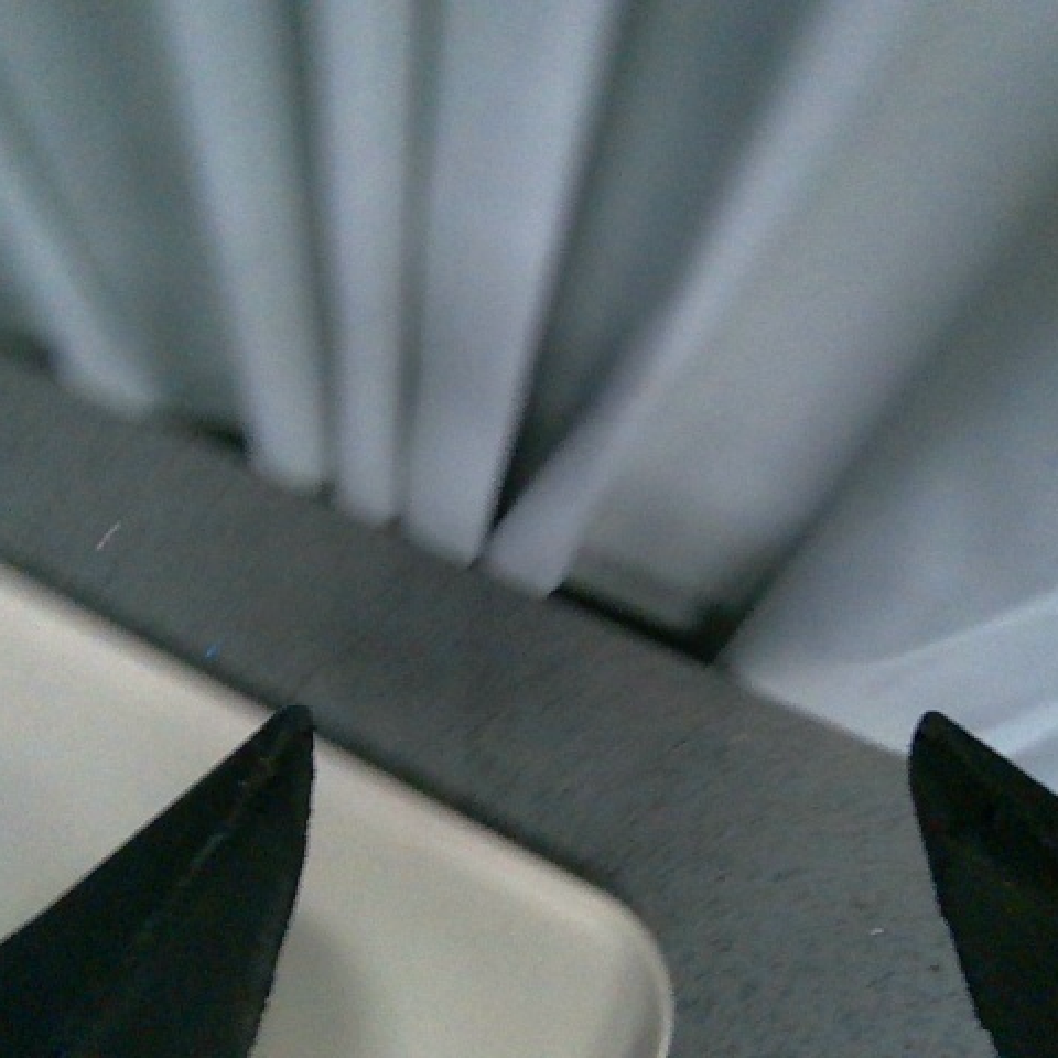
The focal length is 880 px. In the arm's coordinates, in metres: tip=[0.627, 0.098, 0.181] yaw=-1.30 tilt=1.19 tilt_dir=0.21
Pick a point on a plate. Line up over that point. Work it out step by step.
Plate: pixel (499, 951)
Where the gripper would land: (456, 1026)
Error right in the image ≈ 0.011 m
Error up in the image ≈ 0.022 m
Image right, in the arm's axes = (cos(yaw), sin(yaw)) = (cos(-1.30), sin(-1.30)) = (0.267, -0.964)
Image up, in the arm's axes = (-sin(yaw), cos(yaw)) = (0.964, 0.267)
Move = error right · image right + error up · image up = 0.011 · (0.267, -0.964) + 0.022 · (0.964, 0.267) = (0.024, -0.005) m
Goal = tip + move = (0.627, 0.098) + (0.024, -0.005) = (0.651, 0.093) m
Distance to move = √(0.024² + (-0.005)²) = 0.025 m
Lined up before moving (within 0.02 m)? 0.025 ≥ 0.02, so no
